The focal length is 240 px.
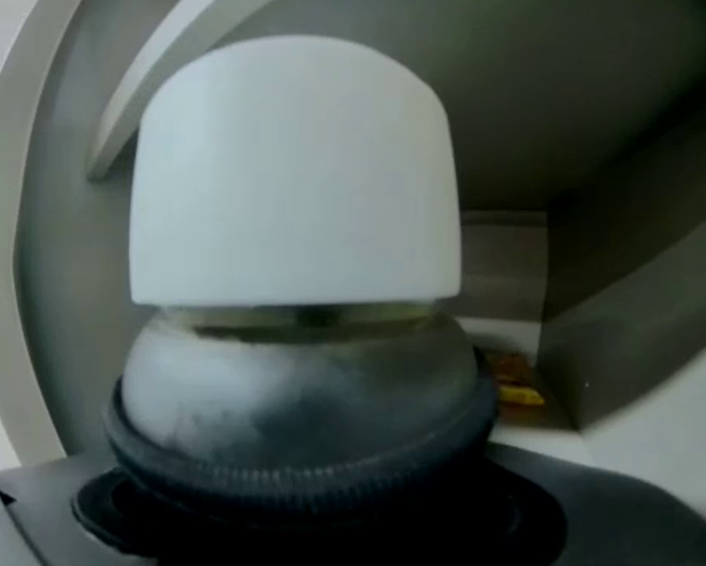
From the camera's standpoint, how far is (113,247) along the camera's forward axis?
9.8 centimetres

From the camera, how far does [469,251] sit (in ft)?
1.104

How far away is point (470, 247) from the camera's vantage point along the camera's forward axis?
335mm

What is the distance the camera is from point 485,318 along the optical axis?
0.328m

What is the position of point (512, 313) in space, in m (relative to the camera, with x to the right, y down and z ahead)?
(0.222, 0.036, 0.312)

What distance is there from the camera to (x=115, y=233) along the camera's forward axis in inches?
3.87

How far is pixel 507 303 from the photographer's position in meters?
0.315

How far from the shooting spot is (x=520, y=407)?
19.7 centimetres

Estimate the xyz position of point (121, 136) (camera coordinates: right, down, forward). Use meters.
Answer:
(-0.092, -0.067, 0.066)

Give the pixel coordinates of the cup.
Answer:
[297,396]

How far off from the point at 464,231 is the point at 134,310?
1.258ft

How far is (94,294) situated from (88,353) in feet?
0.114

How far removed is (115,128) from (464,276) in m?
0.381

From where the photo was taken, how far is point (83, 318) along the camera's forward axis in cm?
8.1

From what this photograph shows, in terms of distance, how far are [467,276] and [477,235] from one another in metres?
0.059
